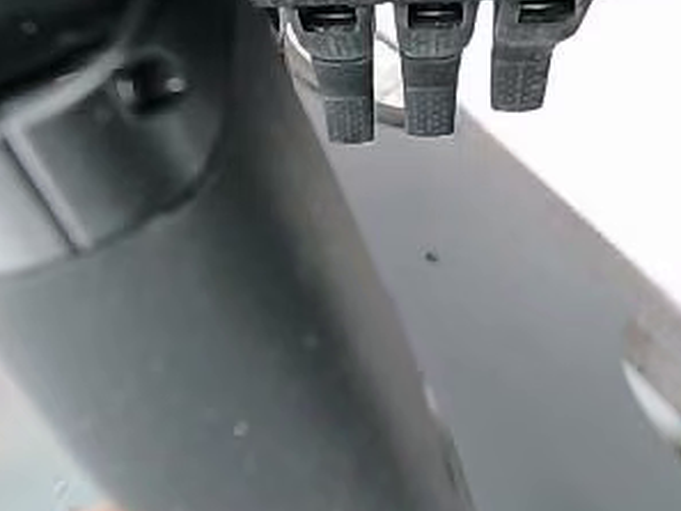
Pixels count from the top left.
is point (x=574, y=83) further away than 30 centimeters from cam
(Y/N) Y
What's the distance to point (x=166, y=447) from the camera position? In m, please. 0.068 meters, roughly.
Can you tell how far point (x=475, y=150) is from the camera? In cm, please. Roughly 65.7 centimeters from the viewpoint.
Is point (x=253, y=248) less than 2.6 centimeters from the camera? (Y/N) N
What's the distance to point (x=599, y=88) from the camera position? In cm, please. The camera is 57.4 centimeters from point (x=599, y=88).
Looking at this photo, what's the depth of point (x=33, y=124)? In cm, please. Roughly 5.3 centimeters.
